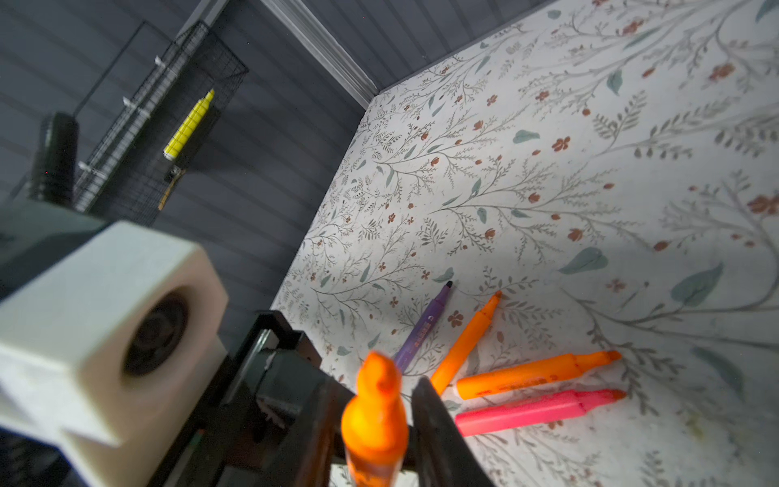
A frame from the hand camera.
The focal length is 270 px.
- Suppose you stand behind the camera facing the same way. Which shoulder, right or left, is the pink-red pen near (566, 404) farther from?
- left
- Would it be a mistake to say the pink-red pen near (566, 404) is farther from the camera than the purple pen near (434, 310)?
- yes
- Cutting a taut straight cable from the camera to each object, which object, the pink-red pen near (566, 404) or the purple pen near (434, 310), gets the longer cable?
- the purple pen
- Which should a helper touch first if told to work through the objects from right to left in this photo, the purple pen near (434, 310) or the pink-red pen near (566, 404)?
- the pink-red pen
